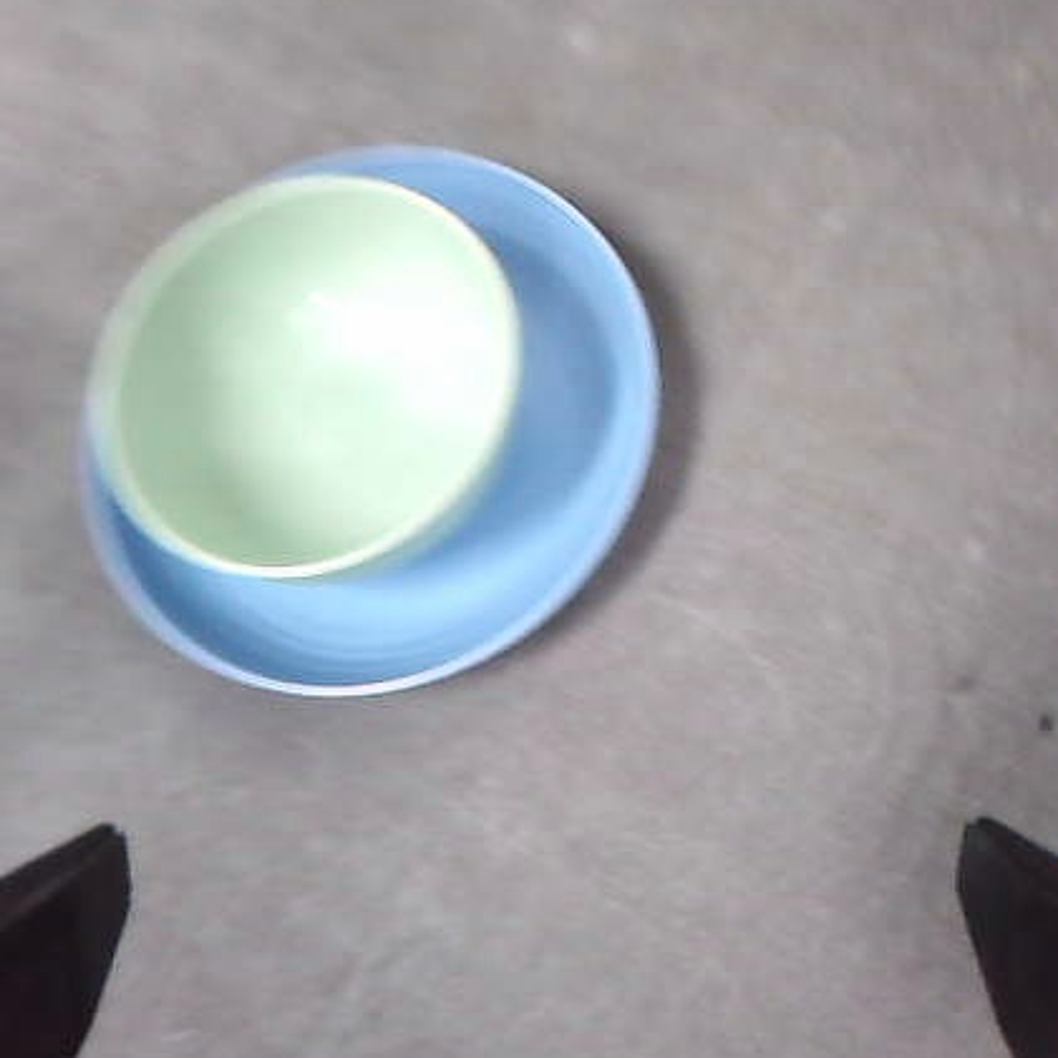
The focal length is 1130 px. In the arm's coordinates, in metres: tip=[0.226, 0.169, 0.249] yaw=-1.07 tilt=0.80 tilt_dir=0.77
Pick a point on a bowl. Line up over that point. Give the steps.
Bowl: at (313, 379)
Spot straight below the gripper: (746, 983)
Error right in the picture: about -0.137 m
Error up in the picture: about 0.202 m
Picture right, in the arm's axes = (cos(yaw), sin(yaw)) = (cos(-1.07), sin(-1.07)) = (0.480, -0.877)
Picture up, in the arm's axes = (-sin(yaw), cos(yaw)) = (0.877, 0.480)
Move = error right * picture right + error up * picture up = -0.137 * (0.480, -0.877) + 0.202 * (0.877, 0.480) = (0.111, 0.217) m
Target = tip + move = (0.226, 0.169) + (0.111, 0.217) = (0.337, 0.386) m
Distance to move = sqrt(0.111^2 + 0.217^2) = 0.244 m
Lined up to begin with (within 0.02 m)? 0.244 >= 0.02, so no
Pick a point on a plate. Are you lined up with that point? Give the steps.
Plate: at (563, 464)
Spot straight below the gripper: (746, 983)
Error right in the picture: about -0.048 m
Error up in the picture: about 0.162 m
Picture right, in the arm's axes = (cos(yaw), sin(yaw)) = (cos(-1.07), sin(-1.07)) = (0.480, -0.877)
Picture up, in the arm's axes = (-sin(yaw), cos(yaw)) = (0.877, 0.480)
Move = error right * picture right + error up * picture up = -0.048 * (0.480, -0.877) + 0.162 * (0.877, 0.480) = (0.119, 0.120) m
Target = tip + move = (0.226, 0.169) + (0.119, 0.120) = (0.345, 0.289) m
Distance to move = sqrt(0.119^2 + 0.120^2) = 0.169 m
Lined up (within 0.02 m)? 0.169 >= 0.02, so no
